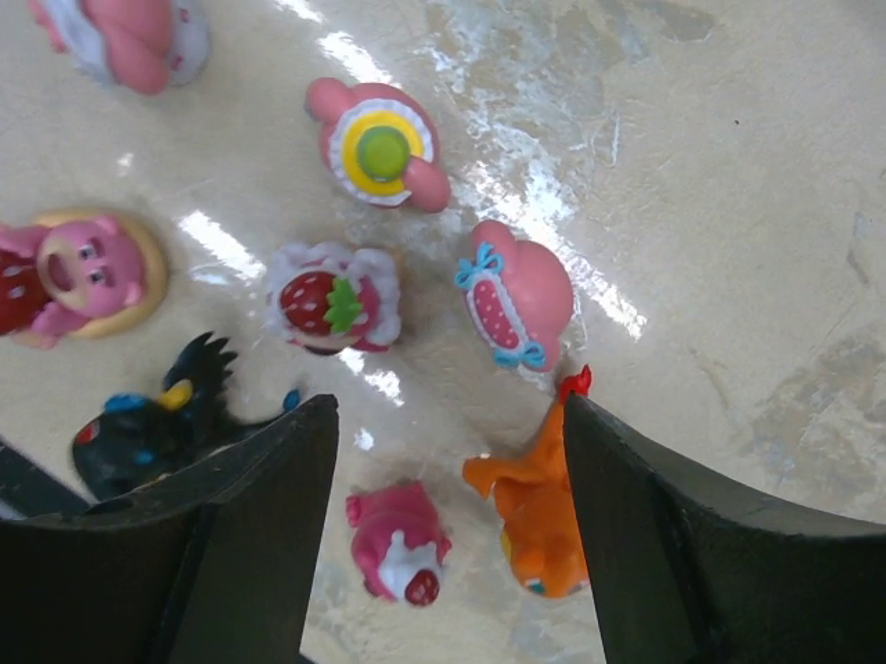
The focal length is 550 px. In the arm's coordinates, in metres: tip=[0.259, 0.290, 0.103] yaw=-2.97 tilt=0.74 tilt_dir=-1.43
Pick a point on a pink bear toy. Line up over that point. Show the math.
Pink bear toy: pixel (402, 545)
Spot straight below the gripper: (445, 352)
Error right in the picture ≈ -0.017 m
Error up in the picture ≈ -0.066 m
Picture right, in the arm's axes = (cos(yaw), sin(yaw)) = (cos(-2.97), sin(-2.97)) = (-0.985, -0.171)
Picture up, in the arm's axes = (-sin(yaw), cos(yaw)) = (0.171, -0.985)
Move = error right · picture right + error up · picture up = -0.017 · (-0.985, -0.171) + (-0.066) · (0.171, -0.985) = (0.005, 0.068) m
Target = tip + move = (0.259, 0.290) + (0.005, 0.068) = (0.264, 0.358) m
Length of the move = √(0.005² + 0.068²) = 0.068 m
Lined up before moving (within 0.02 m)? 0.068 ≥ 0.02, so no
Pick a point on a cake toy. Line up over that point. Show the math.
Cake toy: pixel (380, 145)
Spot straight below the gripper: (445, 352)
Error right in the picture ≈ -0.022 m
Error up in the picture ≈ 0.075 m
Picture right, in the arm's axes = (cos(yaw), sin(yaw)) = (cos(-2.97), sin(-2.97)) = (-0.985, -0.171)
Picture up, in the arm's axes = (-sin(yaw), cos(yaw)) = (0.171, -0.985)
Move = error right · picture right + error up · picture up = -0.022 · (-0.985, -0.171) + 0.075 · (0.171, -0.985) = (0.034, -0.070) m
Target = tip + move = (0.259, 0.290) + (0.034, -0.070) = (0.293, 0.220) m
Length of the move = √(0.034² + (-0.070)²) = 0.078 m
Lined up before moving (within 0.02 m)? 0.078 ≥ 0.02, so no
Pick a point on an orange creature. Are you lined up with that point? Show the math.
Orange creature: pixel (530, 490)
Spot straight below the gripper: (445, 352)
Error right in the picture ≈ 0.034 m
Error up in the picture ≈ -0.054 m
Picture right, in the arm's axes = (cos(yaw), sin(yaw)) = (cos(-2.97), sin(-2.97)) = (-0.985, -0.171)
Picture up, in the arm's axes = (-sin(yaw), cos(yaw)) = (0.171, -0.985)
Move = error right · picture right + error up · picture up = 0.034 · (-0.985, -0.171) + (-0.054) · (0.171, -0.985) = (-0.043, 0.047) m
Target = tip + move = (0.259, 0.290) + (-0.043, 0.047) = (0.216, 0.337) m
Length of the move = √((-0.043)² + 0.047²) = 0.064 m
Lined up (within 0.02 m)? 0.064 ≥ 0.02, so no
